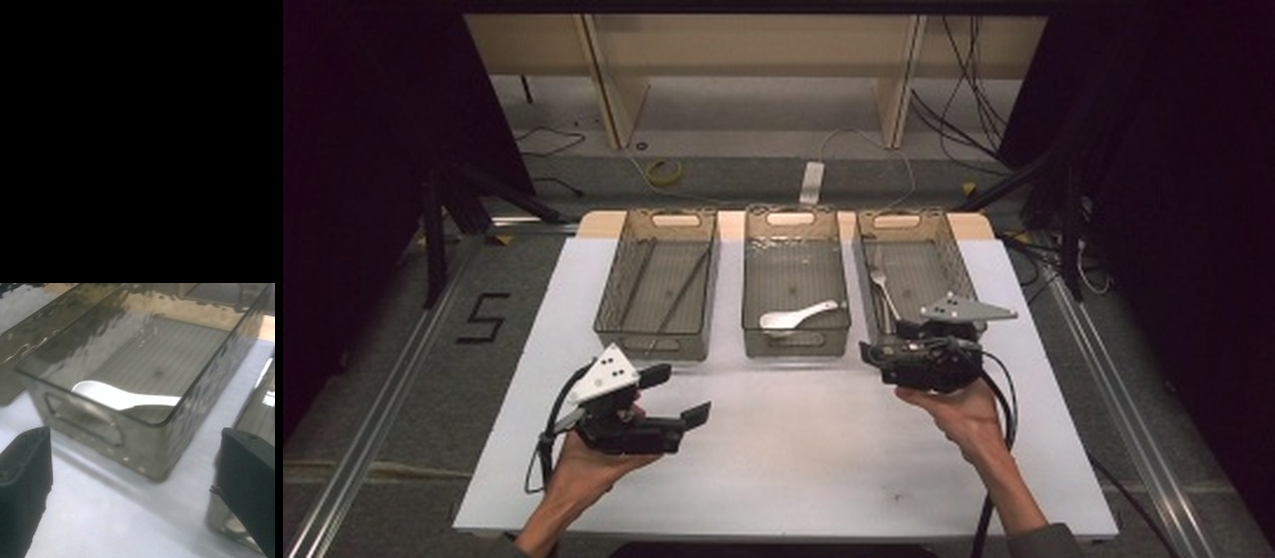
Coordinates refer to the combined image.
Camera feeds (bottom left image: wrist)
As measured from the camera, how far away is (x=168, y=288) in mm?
399

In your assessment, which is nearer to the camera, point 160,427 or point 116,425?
point 160,427

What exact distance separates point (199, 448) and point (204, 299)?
0.736 ft

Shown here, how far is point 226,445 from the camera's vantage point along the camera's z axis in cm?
9.5

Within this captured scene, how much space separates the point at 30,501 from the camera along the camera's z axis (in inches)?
2.87

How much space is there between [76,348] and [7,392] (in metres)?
0.10

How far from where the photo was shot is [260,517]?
7.9 cm

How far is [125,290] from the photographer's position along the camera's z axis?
13.72 inches

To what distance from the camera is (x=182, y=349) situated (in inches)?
14.44

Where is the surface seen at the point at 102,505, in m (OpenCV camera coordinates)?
(-0.029, 0.071, 0.232)

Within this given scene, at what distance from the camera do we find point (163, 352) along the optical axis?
366 mm

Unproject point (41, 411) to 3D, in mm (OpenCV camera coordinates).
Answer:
(-96, -9, 274)

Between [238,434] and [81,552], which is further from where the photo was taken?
[81,552]

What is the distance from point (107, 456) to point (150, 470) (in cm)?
4.6

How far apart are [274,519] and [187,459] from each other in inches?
7.24

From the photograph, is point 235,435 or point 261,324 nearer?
point 235,435

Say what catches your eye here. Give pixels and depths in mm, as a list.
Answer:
- spoon [120, 397]: 295 mm

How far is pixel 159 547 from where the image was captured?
20.7 centimetres
